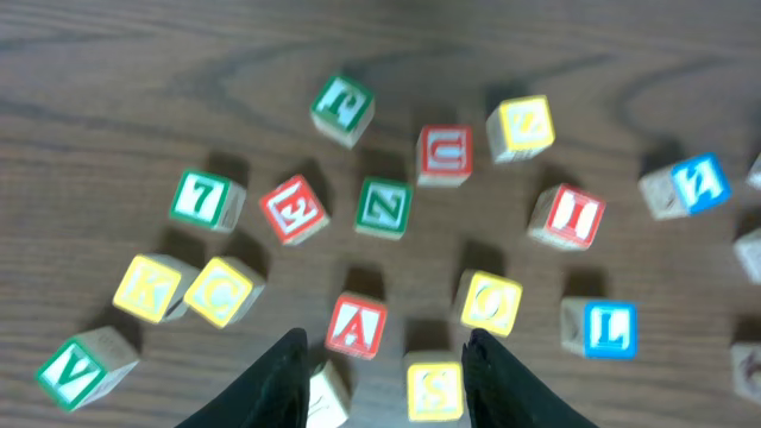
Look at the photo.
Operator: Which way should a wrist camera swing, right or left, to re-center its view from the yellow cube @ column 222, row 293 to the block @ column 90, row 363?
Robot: left
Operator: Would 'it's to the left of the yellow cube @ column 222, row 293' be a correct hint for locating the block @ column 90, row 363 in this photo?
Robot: yes
